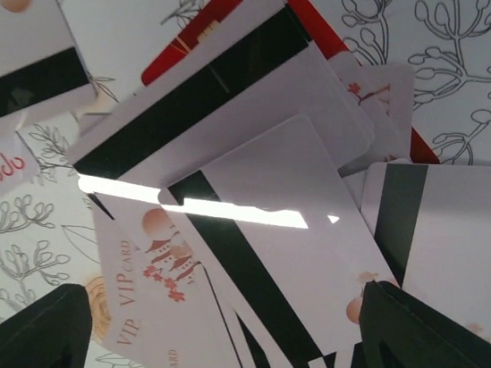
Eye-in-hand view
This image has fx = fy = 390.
(1) If the image were displayed upside down on a monitor, which of the red card seen at x=234, y=2 or the pale credit cards seen at x=261, y=111 would a viewer see further up the screen?
[A] the red card
[B] the pale credit cards
Solution: B
(2) Suppose a haze effect is added that grows stronger toward the bottom of the picture; which of the pale credit cards seen at x=261, y=111 or the red card seen at x=234, y=2 looks hazier?
[A] the red card
[B] the pale credit cards
Solution: B
